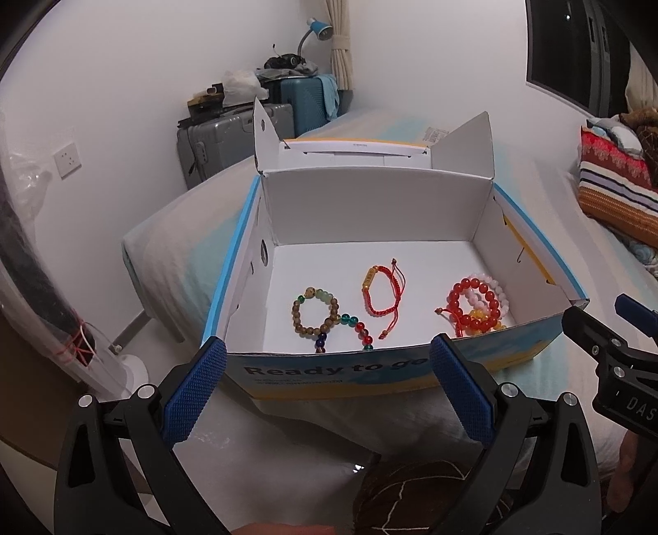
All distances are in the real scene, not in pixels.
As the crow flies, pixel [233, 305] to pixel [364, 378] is 112 mm.
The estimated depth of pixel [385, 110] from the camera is 1155 mm.
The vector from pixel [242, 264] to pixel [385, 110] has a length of 1346 mm.
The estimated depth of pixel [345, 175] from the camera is 296 mm.
